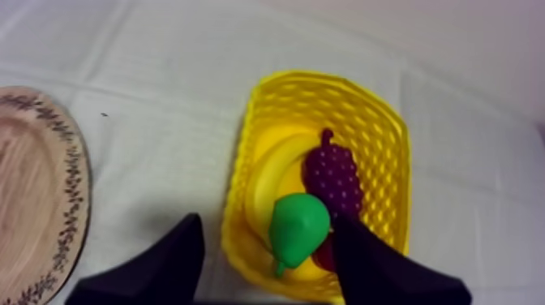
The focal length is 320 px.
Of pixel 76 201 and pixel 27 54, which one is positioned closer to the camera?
pixel 76 201

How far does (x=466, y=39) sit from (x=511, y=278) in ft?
1.457

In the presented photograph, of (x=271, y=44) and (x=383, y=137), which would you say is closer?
(x=383, y=137)

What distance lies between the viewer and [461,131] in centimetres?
50.4

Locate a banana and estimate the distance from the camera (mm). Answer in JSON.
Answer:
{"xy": [268, 178], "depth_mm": 338}

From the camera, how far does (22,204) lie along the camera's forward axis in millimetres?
278

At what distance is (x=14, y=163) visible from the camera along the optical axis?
0.289 meters

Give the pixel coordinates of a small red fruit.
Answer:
(325, 253)

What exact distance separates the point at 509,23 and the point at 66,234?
0.715 meters

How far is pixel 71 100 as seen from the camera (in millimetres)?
338

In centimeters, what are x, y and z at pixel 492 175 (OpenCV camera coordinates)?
(39.7, 4.1, 49.6)

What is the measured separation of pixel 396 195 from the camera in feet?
1.064

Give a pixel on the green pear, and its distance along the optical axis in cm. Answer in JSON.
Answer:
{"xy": [298, 229], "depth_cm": 30.1}

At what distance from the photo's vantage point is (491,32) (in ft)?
1.421

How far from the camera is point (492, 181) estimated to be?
491 millimetres

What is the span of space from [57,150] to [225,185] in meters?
0.213

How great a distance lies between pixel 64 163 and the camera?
12.00 inches

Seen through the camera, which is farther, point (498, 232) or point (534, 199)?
point (534, 199)

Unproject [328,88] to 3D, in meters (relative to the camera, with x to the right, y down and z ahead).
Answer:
(0.051, -0.069, 0.329)

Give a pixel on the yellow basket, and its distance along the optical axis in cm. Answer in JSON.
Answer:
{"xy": [325, 85], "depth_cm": 32.6}

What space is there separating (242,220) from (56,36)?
0.384 meters

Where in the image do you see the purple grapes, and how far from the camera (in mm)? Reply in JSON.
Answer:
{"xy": [332, 177], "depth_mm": 345}
